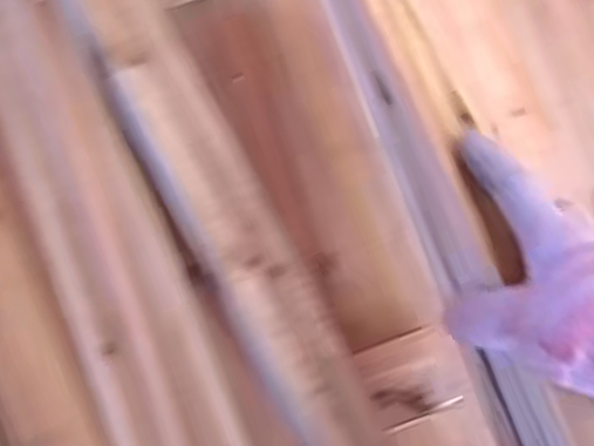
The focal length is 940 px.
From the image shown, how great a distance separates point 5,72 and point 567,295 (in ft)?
1.253

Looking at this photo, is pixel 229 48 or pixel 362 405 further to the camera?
pixel 229 48

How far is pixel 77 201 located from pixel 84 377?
113 millimetres

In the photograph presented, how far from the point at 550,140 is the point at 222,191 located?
0.792ft

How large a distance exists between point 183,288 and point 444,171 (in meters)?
0.172

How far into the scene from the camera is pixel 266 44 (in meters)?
0.696

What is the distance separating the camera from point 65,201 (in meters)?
0.587

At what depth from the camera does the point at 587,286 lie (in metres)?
0.437

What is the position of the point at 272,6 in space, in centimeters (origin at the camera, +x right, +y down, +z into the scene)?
(-1.9, -16.1, 70.8)

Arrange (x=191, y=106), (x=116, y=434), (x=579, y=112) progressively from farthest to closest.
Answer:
1. (x=579, y=112)
2. (x=191, y=106)
3. (x=116, y=434)

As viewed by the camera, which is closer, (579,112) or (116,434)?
(116,434)

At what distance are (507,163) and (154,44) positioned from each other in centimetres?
24.8

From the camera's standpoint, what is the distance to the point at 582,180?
64.7 centimetres

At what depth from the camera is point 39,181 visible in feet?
1.928

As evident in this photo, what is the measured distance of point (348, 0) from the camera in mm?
564

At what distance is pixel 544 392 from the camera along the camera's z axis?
46.2cm

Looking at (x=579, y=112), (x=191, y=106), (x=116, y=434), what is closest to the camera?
(x=116, y=434)

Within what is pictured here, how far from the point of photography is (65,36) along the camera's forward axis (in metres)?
0.600

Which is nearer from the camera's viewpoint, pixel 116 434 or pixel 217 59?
pixel 116 434

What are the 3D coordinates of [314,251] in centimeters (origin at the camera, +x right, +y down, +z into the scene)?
(1.2, 2.0, 64.4)

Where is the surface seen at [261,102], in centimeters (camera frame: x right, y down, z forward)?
(-2.5, -8.5, 67.5)

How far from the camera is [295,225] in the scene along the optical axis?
25.42 inches

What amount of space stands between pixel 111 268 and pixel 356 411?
0.565 feet
